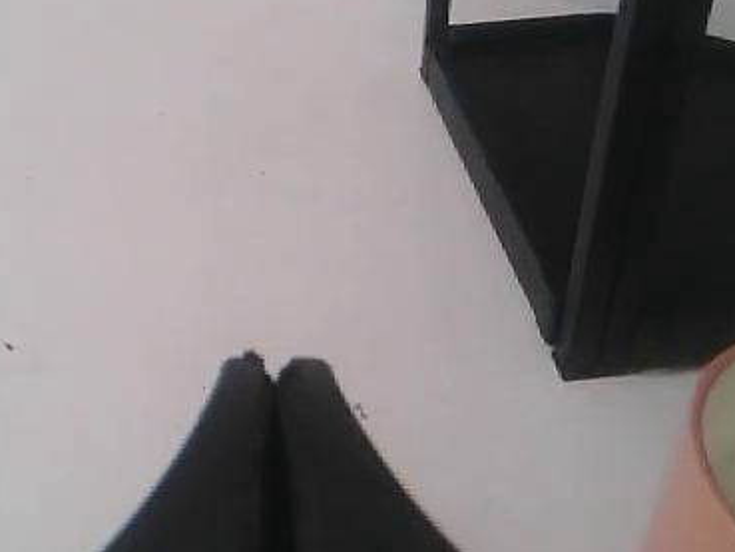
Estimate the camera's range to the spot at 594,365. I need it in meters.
It's about 0.347 meters away.

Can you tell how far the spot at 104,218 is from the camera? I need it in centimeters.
41.4 centimeters or so.

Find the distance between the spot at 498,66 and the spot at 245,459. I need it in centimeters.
~43.2 centimeters

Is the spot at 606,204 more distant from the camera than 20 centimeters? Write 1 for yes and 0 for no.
1

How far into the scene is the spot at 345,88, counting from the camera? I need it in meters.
0.510 meters from the camera.

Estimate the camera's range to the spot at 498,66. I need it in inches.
Depth: 19.7 inches.

